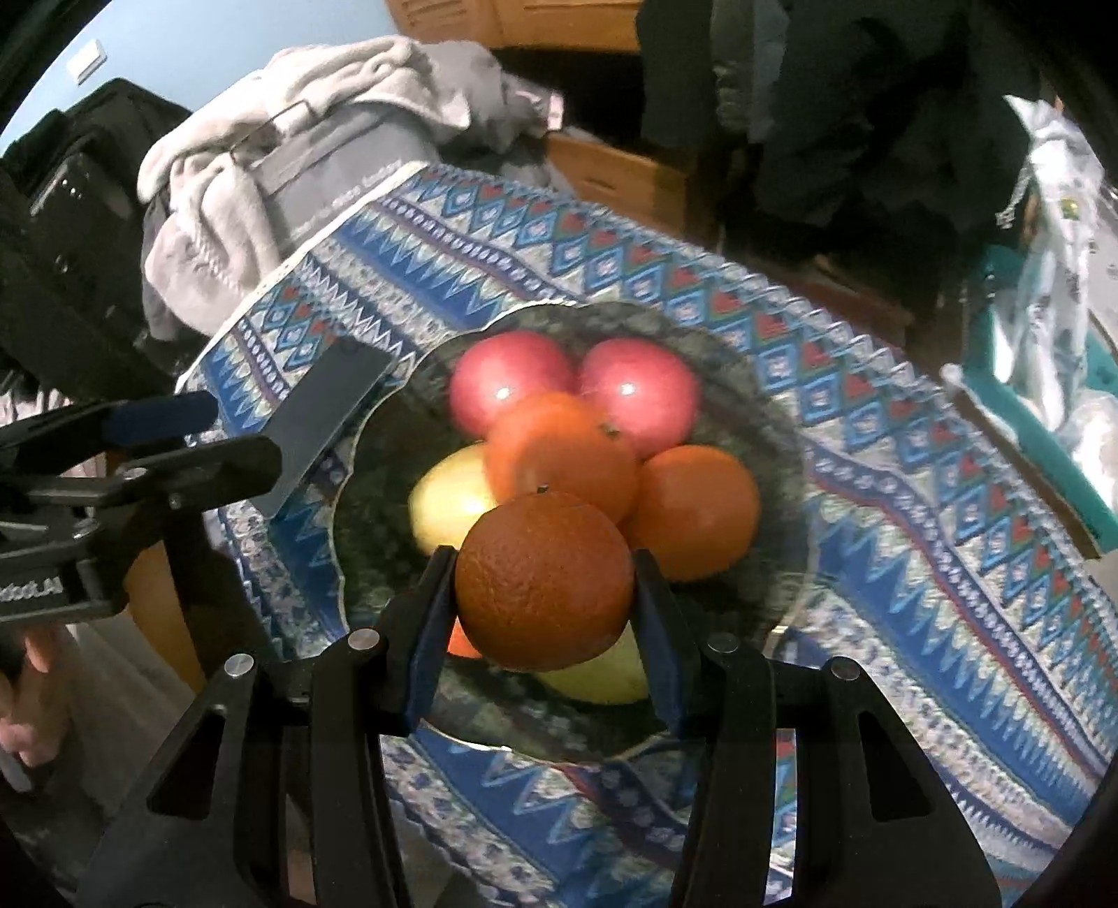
(1) Should I tell a person facing the camera to turn to their right from the red apple at column 642, row 385 to find the yellow apple at column 452, row 496?
[A] yes
[B] no
Solution: A
(2) To push the yellow apple at column 452, row 496 toward the red apple at column 642, row 385, which side of the yellow apple at column 452, row 496 does my hand go on, left or right, from the camera's view?
[A] left
[B] right
Solution: A
